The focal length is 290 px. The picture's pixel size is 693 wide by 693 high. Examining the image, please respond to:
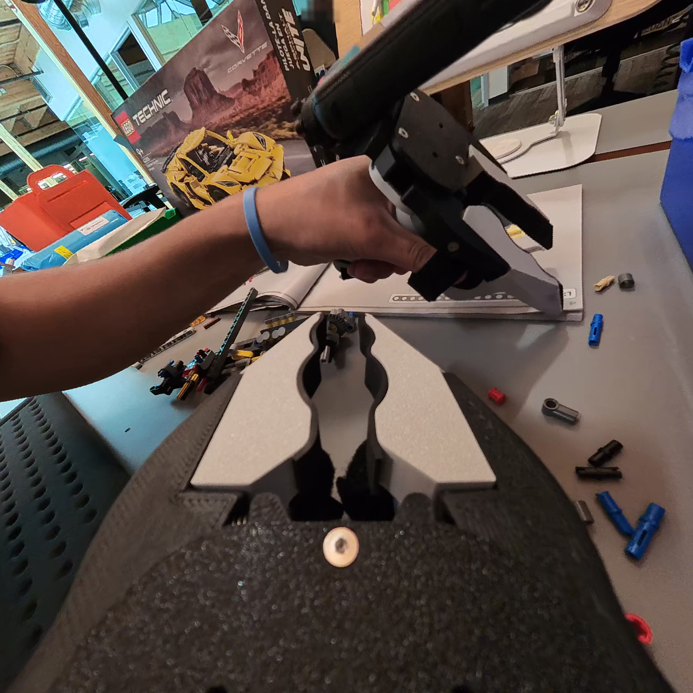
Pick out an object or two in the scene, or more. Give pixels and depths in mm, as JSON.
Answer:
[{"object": "partly built multicoloured lego assembly", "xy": [210, 365], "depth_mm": 297}]

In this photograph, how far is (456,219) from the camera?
5.89 inches

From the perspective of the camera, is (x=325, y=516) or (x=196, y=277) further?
(x=196, y=277)

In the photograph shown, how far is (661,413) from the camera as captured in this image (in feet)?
0.473

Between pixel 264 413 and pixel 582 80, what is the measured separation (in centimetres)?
372.4

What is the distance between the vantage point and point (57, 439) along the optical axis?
303 millimetres

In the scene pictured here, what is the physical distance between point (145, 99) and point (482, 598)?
670 mm

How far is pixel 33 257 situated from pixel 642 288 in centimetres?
149.2

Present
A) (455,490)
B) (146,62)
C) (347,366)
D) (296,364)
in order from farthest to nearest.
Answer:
(146,62)
(347,366)
(296,364)
(455,490)

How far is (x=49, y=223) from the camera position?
1.111 meters

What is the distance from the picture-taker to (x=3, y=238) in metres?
3.221

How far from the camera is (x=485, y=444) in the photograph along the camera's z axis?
2.81 inches

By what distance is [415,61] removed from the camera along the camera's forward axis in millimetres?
116

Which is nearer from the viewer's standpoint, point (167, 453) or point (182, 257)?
point (167, 453)

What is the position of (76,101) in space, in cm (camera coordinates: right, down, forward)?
(-440.2, -399.0, 473.7)

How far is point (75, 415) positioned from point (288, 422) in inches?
16.17

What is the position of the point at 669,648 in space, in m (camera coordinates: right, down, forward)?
(0.110, 0.103, 0.099)

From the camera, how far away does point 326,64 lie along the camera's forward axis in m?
1.177
